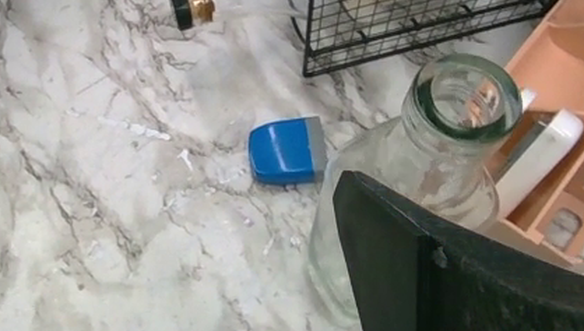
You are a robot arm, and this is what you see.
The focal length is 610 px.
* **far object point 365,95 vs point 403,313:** point 365,95
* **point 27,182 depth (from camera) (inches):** 16.9
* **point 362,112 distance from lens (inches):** 18.1
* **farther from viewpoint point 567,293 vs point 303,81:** point 303,81
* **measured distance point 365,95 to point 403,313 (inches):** 14.2
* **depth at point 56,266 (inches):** 16.1
